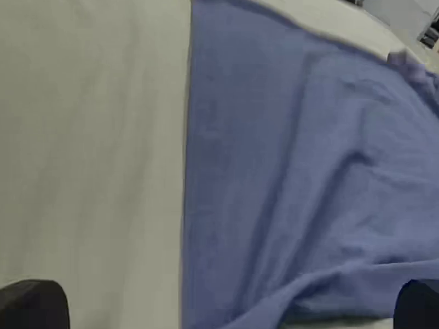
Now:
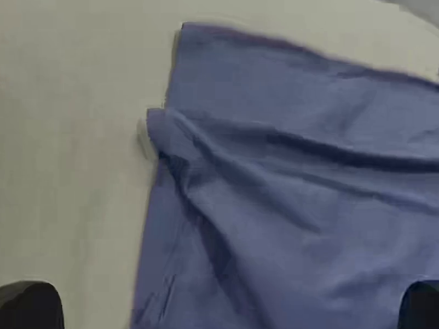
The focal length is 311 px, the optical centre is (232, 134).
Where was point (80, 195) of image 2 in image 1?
[136, 45]
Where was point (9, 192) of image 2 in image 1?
[88, 37]
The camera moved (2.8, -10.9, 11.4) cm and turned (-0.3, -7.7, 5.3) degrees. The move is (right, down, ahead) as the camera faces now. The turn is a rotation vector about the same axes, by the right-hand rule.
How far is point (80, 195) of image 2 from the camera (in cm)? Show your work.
In image 1: (136, 45)
Lens distortion: too large to triangulate
Depth by eye ≈ 15.8 cm
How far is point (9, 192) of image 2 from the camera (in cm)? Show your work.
In image 1: (88, 37)
Lens distortion: too large to triangulate
Depth by eye ≈ 14.6 cm
